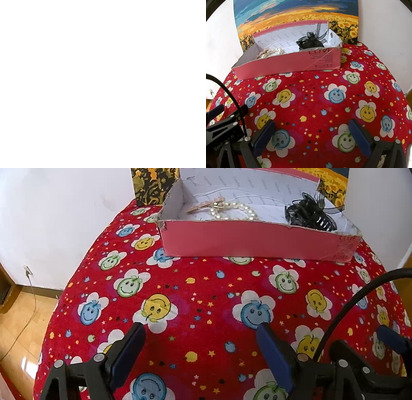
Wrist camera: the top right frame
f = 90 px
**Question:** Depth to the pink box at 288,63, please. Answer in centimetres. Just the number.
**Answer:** 17.2

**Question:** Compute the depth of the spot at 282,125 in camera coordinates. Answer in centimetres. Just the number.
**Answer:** 11.3

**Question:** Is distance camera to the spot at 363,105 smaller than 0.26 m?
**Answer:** yep

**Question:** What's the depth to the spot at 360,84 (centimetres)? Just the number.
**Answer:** 15.0

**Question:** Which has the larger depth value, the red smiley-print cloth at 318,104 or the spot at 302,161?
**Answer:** red smiley-print cloth at 318,104

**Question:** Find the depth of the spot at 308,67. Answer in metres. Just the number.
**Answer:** 0.180

